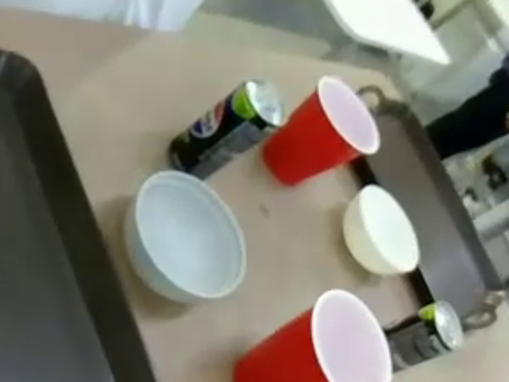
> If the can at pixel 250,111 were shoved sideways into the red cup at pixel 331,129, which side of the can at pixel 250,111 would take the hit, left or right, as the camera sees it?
right
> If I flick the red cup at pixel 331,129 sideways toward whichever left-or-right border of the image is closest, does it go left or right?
right
